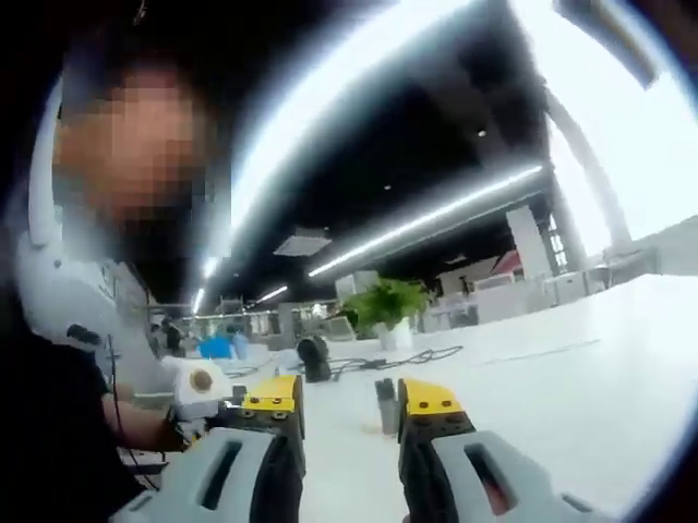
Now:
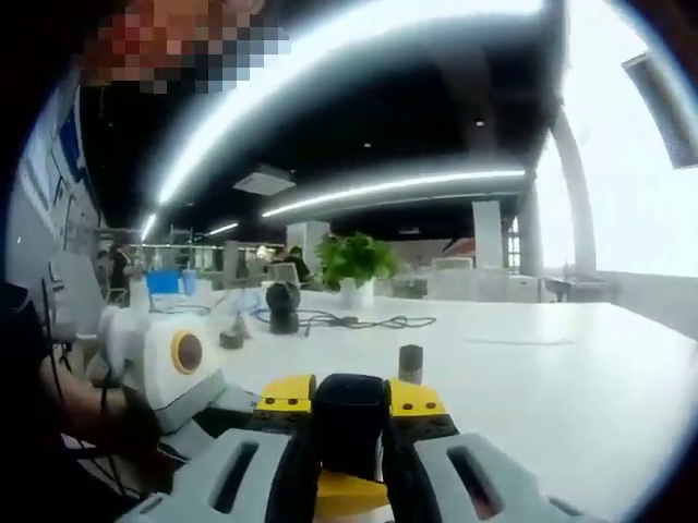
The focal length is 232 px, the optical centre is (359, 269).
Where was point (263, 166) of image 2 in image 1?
[296, 228]
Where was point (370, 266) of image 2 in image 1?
[396, 308]
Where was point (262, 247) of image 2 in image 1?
[316, 306]
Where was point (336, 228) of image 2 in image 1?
[384, 273]
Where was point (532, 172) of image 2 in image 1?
[548, 164]
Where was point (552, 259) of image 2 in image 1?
[592, 246]
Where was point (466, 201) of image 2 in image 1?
[499, 214]
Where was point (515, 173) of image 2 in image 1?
[533, 171]
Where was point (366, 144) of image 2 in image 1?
[386, 186]
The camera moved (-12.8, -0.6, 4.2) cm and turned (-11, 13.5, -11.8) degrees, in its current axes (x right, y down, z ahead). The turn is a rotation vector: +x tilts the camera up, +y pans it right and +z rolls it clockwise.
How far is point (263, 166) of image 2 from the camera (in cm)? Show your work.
In image 1: (296, 228)
Lens distortion: too large to triangulate
Estimated depth ≈ 325.0 cm
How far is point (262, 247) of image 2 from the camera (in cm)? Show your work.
In image 1: (316, 306)
Lens distortion: too large to triangulate
Estimated depth ≈ 502.2 cm
